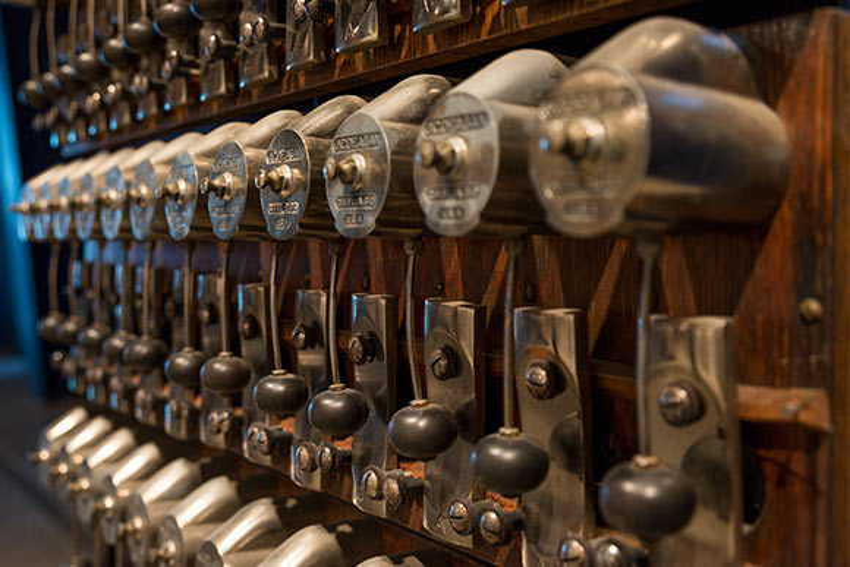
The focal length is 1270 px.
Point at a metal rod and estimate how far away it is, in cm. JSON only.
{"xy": [642, 347], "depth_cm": 34.6}
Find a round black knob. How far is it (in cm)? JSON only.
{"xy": [647, 498], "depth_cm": 32.7}
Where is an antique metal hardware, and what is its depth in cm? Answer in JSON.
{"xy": [658, 135], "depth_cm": 31.1}
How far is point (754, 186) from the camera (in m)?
0.339
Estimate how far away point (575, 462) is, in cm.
40.1
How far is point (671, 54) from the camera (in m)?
0.333
